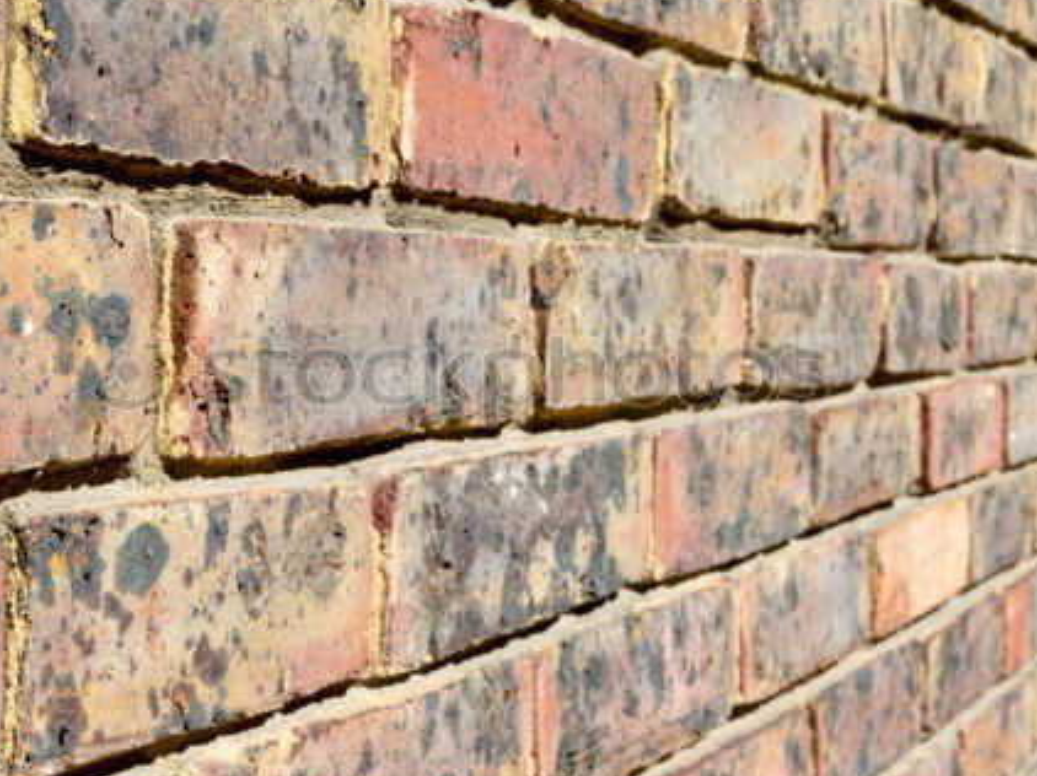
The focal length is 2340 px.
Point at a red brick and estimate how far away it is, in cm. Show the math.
Pixel: (337, 337)
Edges: (175, 342), (529, 327)
Size in the image = √((529 - 175)² + (342 - 327)²) = 354 px
Real size ≈ 11.2 cm
Distance = focal length × real size / size in the image = 2340 × 11.2 / 354 = 74.0 cm
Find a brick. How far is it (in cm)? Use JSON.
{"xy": [205, 60], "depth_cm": 69.7}
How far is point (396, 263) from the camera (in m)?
0.77
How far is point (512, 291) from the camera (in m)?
0.82
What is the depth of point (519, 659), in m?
0.83
